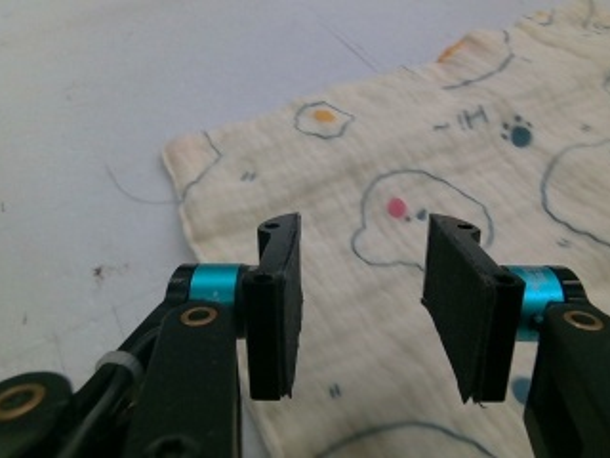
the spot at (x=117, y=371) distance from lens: 6.4 cm
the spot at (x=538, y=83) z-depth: 22.1 cm
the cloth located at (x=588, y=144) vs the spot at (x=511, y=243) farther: the cloth located at (x=588, y=144)
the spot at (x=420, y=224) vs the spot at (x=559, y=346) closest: the spot at (x=559, y=346)
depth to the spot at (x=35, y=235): 16.7 cm
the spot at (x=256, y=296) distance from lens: 7.5 cm
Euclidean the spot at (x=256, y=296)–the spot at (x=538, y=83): 22.1 cm
